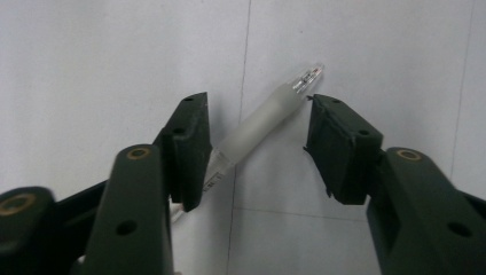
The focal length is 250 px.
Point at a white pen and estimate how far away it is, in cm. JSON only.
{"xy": [284, 100], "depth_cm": 10.7}
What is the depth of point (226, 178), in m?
0.11
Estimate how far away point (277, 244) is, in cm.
11.4
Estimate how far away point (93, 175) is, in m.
0.12
